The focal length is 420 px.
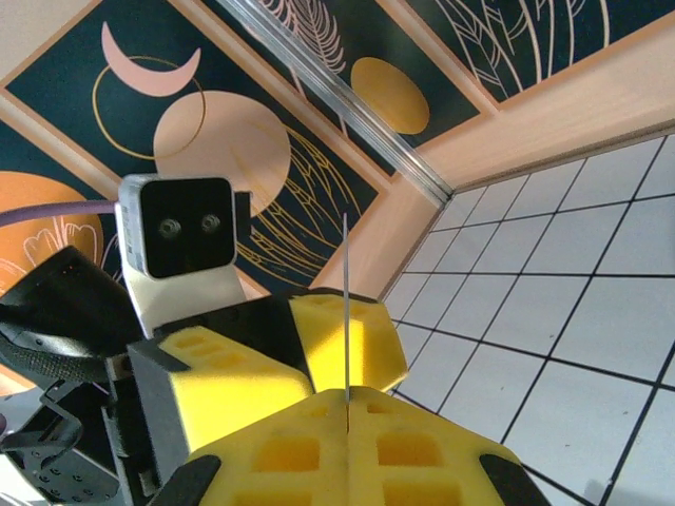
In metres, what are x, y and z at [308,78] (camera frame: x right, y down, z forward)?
(-0.058, -0.359, 0.832)

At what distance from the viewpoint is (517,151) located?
688 mm

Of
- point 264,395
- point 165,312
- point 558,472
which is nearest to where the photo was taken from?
point 264,395

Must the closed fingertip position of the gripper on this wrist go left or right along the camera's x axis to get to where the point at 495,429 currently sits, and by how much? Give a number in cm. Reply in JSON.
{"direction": "right", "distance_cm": 14.8}

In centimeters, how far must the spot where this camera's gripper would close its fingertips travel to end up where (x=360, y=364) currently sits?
5.6

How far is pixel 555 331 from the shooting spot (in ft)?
1.35

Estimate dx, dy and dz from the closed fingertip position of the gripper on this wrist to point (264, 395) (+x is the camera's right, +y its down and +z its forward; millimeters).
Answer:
(-22, 3, 20)

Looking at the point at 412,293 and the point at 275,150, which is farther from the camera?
the point at 275,150

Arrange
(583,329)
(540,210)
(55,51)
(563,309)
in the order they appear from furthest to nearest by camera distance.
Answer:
1. (55,51)
2. (540,210)
3. (563,309)
4. (583,329)

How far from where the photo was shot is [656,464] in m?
0.27

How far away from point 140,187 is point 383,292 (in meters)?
0.68

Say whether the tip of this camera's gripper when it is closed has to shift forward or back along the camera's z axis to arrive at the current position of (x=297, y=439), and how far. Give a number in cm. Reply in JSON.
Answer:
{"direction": "back", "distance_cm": 2.3}

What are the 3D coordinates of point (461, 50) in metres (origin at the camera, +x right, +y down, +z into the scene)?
(0.180, -0.300, 0.598)

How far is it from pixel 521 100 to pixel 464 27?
133 mm

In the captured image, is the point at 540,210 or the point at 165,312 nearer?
the point at 165,312

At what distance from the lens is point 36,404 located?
292mm

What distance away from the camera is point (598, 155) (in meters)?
0.54

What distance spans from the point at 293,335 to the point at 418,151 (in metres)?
0.76

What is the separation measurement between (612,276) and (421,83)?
0.45 metres

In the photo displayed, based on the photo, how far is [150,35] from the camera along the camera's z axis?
2.431 ft

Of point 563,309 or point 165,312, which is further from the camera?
point 563,309

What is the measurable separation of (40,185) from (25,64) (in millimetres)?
199

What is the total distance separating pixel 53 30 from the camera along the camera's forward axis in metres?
0.69

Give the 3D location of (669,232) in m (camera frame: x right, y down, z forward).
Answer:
(0.307, -0.023, 0.381)

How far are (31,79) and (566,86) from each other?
32.37 inches

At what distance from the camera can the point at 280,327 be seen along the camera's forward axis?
0.19 m

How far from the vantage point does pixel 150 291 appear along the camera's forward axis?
17.6 centimetres
